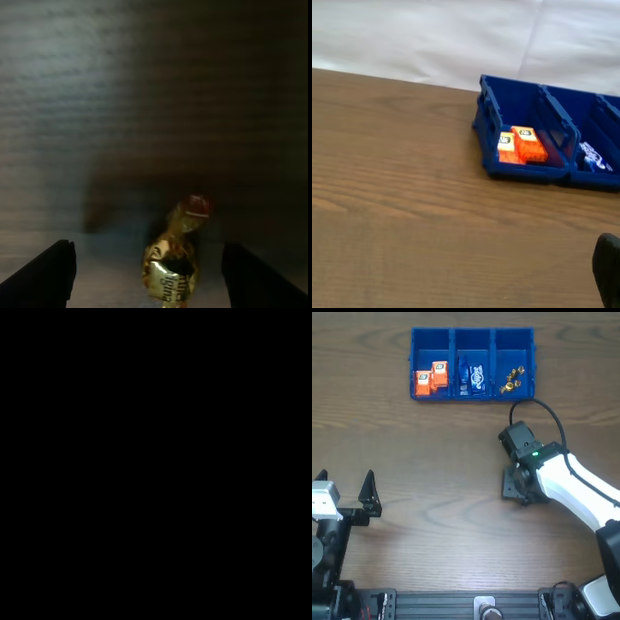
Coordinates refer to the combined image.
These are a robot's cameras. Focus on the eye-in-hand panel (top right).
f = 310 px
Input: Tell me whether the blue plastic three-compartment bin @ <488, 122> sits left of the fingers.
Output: No.
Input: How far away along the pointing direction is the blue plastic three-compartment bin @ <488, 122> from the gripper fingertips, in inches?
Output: About 12.3 inches.
